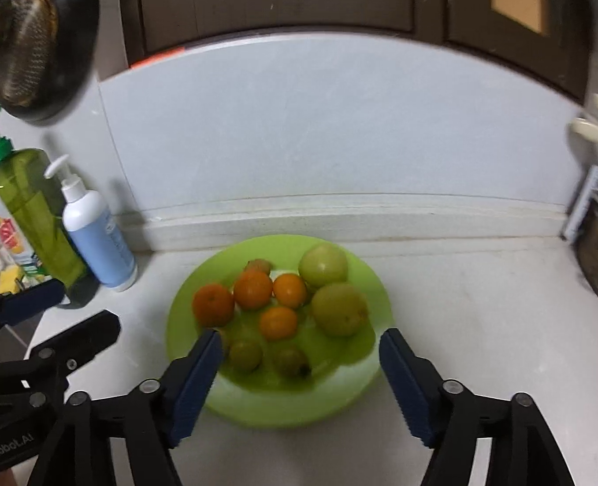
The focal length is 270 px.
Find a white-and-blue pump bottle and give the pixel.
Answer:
(97,237)

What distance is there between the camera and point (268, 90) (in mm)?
236

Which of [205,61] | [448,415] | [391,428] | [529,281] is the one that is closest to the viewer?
[448,415]

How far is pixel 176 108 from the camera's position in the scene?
0.796 ft

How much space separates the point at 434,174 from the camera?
0.292 meters

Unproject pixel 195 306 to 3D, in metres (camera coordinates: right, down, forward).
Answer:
(-0.098, 0.059, 0.237)

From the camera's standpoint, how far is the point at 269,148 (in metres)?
0.279

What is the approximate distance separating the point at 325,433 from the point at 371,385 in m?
0.056

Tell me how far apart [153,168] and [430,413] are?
344mm

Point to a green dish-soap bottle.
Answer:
[28,210]

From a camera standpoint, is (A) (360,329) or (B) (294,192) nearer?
(A) (360,329)

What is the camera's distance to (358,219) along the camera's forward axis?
320 millimetres

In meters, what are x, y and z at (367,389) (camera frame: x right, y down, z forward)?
(0.052, 0.111, 0.180)

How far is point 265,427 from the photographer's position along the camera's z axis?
6.51 inches

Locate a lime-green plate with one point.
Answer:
[368, 378]

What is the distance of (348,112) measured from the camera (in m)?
0.251

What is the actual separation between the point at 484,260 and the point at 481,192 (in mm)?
91

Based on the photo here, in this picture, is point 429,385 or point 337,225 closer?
point 429,385

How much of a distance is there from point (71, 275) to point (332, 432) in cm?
34.5

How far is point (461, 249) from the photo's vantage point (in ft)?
1.016
